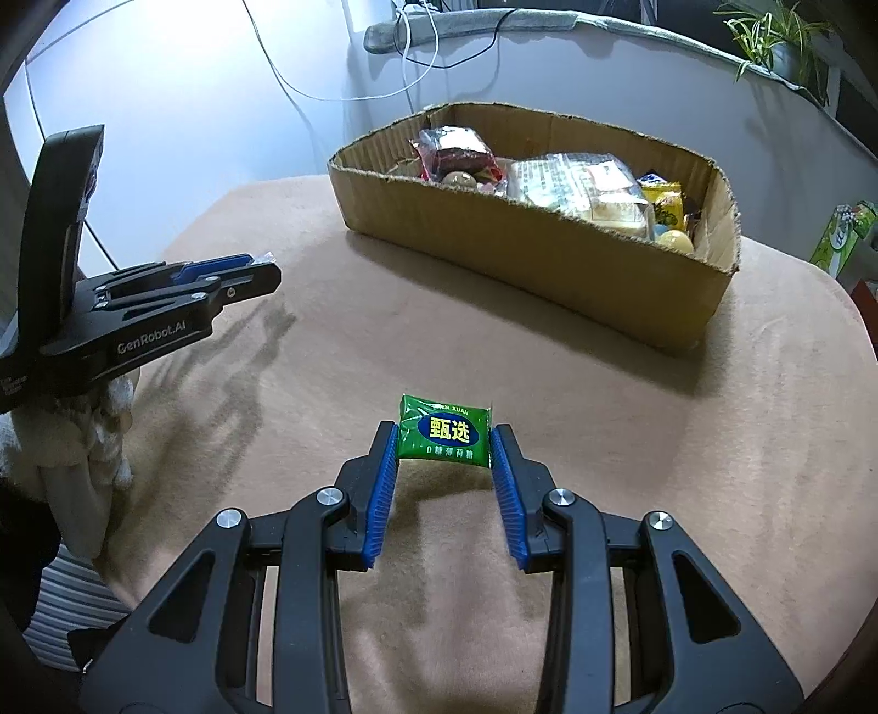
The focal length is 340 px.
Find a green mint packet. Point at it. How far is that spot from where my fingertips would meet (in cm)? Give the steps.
Where the fingertips would meet: at (443, 440), depth ~ 12.9 cm
Green mint packet: at (446, 431), depth ~ 12.0 cm
Forward = object depth - fingertip depth = 12.0 - 12.9 = -0.9 cm
Right of the fingertips ~ 0.1 cm
Down from the fingertips ~ -0.6 cm
Total distance = sqrt(forward**2 + right**2 + down**2) = sqrt((-0.9)**2 + 0.1**2 + (-0.6)**2) = 1.1 cm
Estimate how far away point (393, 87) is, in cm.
56.9
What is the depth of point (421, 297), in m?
0.199
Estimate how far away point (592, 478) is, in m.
0.124
